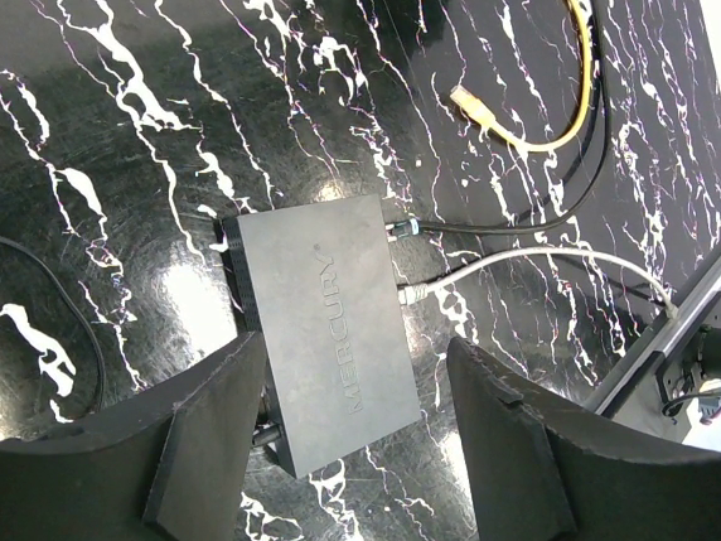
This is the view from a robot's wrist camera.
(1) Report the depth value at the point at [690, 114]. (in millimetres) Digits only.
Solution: 616
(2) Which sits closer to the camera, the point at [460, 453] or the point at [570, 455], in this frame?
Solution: point at [570, 455]
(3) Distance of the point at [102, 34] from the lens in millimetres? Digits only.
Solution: 262
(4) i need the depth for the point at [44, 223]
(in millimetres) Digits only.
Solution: 244
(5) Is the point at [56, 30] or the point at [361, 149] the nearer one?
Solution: point at [56, 30]
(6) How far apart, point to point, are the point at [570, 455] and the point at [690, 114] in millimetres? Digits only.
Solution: 707
